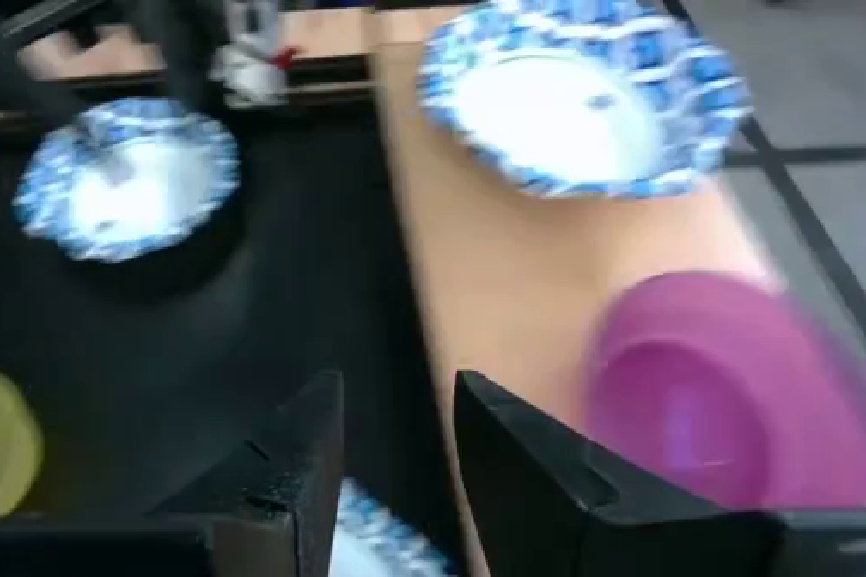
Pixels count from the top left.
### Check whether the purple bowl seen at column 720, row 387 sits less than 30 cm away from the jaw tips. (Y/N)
Y

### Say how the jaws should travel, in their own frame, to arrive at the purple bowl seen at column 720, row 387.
15.4 cm to the right, then 6.2 cm down, then 12.4 cm forward

